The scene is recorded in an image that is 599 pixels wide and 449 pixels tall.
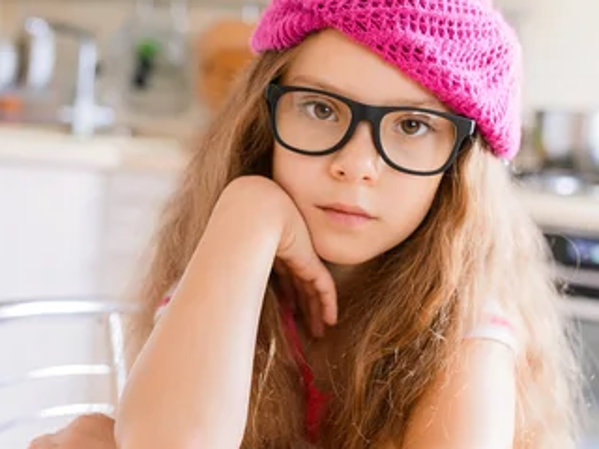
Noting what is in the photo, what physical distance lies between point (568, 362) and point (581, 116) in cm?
169

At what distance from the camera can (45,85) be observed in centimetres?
346

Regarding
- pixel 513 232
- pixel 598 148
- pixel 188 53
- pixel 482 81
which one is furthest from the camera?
pixel 188 53

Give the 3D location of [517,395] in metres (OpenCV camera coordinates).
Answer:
(0.20, 0.16, 1.02)

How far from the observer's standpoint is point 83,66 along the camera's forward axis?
3.28 meters

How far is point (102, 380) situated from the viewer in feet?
9.07

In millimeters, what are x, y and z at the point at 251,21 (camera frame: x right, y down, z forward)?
(-147, -626, 3315)

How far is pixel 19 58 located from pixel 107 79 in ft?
1.03

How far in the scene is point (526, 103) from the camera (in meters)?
3.11

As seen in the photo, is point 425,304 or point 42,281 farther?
point 42,281

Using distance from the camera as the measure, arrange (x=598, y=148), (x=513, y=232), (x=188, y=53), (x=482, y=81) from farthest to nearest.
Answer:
(x=188, y=53), (x=598, y=148), (x=513, y=232), (x=482, y=81)

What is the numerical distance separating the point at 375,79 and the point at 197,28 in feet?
8.68

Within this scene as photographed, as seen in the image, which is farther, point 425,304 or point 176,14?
point 176,14

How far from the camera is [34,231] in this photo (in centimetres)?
275

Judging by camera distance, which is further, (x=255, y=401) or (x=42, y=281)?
(x=42, y=281)

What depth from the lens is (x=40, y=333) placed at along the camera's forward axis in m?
2.86

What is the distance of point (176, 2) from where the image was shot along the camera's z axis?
343 cm

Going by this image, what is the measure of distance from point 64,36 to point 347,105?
292 centimetres

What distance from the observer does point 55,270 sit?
9.15 feet

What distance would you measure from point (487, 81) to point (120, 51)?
109 inches

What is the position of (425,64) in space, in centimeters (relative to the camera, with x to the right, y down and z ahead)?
(9, -12, 82)

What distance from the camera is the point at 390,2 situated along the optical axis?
83 cm

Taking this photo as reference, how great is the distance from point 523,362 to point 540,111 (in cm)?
190
